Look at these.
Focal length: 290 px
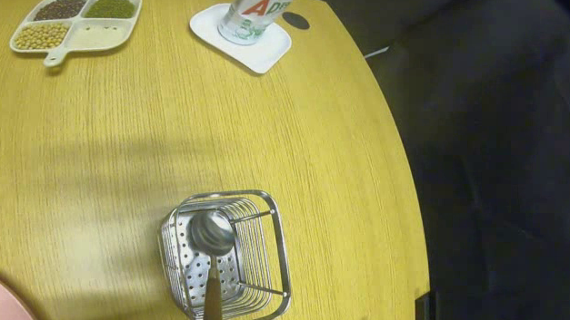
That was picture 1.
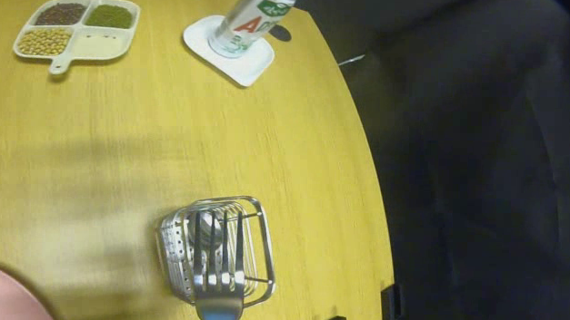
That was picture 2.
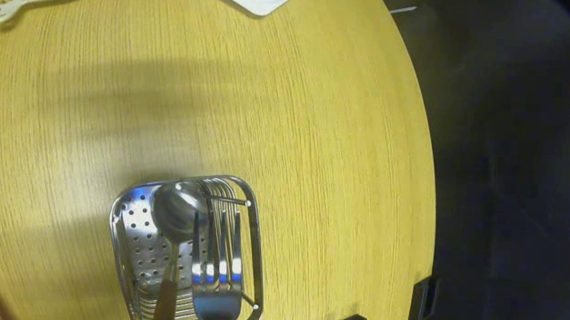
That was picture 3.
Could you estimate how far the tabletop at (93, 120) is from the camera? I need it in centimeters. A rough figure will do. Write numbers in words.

Twenty centimetres.

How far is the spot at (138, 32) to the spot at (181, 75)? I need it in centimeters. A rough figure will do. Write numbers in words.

Seven centimetres.

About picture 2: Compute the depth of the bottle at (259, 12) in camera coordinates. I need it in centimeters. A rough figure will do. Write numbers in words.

Thirty-six centimetres.

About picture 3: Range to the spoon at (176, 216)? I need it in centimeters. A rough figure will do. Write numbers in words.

Twenty centimetres.

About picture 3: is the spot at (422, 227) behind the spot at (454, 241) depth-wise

No.

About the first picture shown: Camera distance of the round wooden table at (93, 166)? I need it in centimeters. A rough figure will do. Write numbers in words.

Twenty-four centimetres.

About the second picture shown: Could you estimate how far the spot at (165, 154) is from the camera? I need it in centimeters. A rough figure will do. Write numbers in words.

Thirty-two centimetres.

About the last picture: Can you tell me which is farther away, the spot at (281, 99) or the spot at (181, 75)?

The spot at (281, 99).

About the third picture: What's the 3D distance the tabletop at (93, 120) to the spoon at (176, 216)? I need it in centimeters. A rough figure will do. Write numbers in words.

Twelve centimetres.

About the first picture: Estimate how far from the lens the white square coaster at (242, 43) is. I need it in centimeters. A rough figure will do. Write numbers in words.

Thirty-nine centimetres.

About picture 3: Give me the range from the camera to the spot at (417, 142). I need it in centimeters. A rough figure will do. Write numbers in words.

Thirty-nine centimetres.

